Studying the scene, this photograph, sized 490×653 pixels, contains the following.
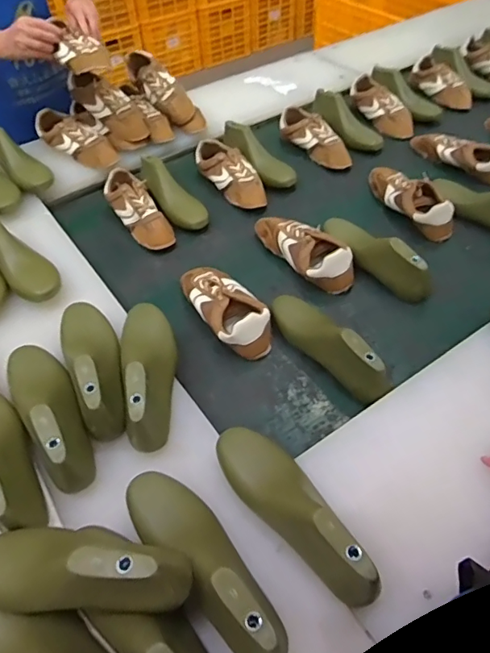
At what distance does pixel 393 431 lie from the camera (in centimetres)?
71.5

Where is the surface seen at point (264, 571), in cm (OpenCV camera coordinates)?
(2.3, 29.1, 57.6)

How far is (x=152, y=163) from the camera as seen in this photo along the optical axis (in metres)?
1.112

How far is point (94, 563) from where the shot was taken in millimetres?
452

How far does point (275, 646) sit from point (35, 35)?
118.1 centimetres

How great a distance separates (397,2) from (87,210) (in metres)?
2.127

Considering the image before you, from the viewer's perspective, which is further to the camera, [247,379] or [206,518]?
[247,379]

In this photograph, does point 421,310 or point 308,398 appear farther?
point 421,310

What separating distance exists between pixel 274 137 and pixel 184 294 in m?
0.631

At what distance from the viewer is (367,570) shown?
49.9 cm

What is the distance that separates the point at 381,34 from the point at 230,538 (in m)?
1.635

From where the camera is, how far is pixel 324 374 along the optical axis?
0.826 m

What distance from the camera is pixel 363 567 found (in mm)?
500

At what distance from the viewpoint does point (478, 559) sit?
0.568 metres

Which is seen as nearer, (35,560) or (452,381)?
(35,560)

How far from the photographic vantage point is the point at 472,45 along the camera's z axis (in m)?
1.577

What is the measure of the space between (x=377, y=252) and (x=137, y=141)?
0.664 meters

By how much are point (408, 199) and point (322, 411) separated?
532mm

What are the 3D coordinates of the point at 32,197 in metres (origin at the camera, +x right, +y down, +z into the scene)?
(-0.473, -0.286, 1.084)

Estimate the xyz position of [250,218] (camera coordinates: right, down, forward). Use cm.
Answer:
(1.2, -24.3, 108.9)

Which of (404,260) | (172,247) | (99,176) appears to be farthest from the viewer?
(99,176)

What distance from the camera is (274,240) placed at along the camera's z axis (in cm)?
98.6

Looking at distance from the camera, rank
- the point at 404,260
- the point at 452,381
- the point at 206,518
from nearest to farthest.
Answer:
the point at 206,518
the point at 452,381
the point at 404,260
